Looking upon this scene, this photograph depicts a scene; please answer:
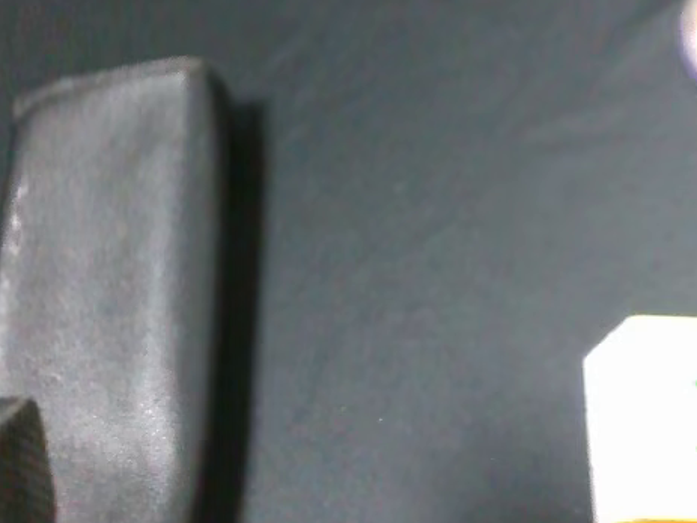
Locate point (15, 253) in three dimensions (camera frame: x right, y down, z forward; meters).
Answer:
(-0.113, -0.003, 0.319)

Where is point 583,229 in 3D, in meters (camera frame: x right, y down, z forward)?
(0.084, -0.011, 0.324)

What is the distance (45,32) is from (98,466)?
166 millimetres

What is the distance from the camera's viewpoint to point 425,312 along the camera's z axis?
0.316 m

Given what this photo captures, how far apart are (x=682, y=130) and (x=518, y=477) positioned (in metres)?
0.141

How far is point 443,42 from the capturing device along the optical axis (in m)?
0.347

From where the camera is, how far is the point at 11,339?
31.1 centimetres

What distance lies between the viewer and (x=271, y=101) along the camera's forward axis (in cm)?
34.1

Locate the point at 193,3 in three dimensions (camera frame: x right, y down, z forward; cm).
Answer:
(-6.0, -10.0, 35.5)

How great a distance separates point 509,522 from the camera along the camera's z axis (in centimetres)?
29.6

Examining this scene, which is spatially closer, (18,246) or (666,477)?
(666,477)

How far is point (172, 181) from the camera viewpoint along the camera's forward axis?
1.024 ft

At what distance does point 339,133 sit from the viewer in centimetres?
33.6

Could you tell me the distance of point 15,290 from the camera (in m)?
0.316

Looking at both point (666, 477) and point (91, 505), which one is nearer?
point (666, 477)

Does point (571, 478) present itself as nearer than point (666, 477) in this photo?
No

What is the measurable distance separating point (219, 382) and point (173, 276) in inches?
1.52

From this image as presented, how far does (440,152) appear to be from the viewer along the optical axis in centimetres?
33.4

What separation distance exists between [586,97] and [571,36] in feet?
0.086

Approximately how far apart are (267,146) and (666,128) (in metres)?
0.148

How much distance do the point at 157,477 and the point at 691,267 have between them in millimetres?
194
